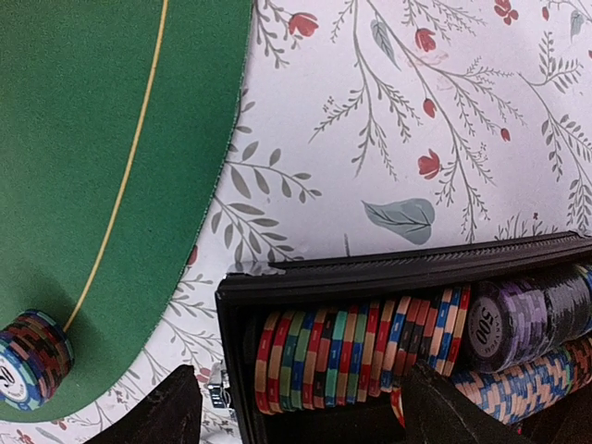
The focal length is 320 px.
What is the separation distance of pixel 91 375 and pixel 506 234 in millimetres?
221

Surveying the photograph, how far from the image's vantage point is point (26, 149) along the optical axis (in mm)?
101

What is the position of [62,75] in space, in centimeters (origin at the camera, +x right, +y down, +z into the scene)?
(-9.9, -6.1, 9.8)

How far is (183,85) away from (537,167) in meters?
0.170

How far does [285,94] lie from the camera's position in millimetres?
112

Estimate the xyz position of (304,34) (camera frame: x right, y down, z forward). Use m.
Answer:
(0.003, -0.072, 0.108)

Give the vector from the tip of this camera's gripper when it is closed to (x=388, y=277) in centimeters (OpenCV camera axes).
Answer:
(2.8, -3.4, 0.5)

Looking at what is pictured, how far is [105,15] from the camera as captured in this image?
95mm

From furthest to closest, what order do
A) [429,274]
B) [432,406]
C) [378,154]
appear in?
[378,154], [429,274], [432,406]

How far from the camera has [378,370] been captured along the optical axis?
0.092 meters

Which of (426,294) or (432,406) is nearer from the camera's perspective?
(432,406)

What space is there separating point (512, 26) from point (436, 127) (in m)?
0.080

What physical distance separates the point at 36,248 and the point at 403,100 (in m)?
0.174

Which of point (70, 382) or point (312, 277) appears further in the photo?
point (70, 382)

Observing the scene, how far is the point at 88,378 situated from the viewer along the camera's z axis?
0.405 ft

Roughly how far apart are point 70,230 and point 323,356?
0.113 m

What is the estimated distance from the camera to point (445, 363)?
9.4 centimetres

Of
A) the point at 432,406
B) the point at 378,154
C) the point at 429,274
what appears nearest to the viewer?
the point at 432,406

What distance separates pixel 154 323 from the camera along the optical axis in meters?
0.121

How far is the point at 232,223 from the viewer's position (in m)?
0.119

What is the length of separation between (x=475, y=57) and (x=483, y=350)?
12.7 centimetres

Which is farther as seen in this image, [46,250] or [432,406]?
[46,250]

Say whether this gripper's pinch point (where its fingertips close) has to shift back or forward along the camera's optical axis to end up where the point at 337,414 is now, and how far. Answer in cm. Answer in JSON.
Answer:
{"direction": "forward", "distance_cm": 3.6}

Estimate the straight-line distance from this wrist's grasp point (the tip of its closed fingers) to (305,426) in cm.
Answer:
5.5

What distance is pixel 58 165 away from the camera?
0.344 ft

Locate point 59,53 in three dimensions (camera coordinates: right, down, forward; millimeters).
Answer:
(-102, -72, 95)

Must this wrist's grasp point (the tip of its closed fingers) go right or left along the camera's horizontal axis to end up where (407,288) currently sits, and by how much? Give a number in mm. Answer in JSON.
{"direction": "right", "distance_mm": 35}
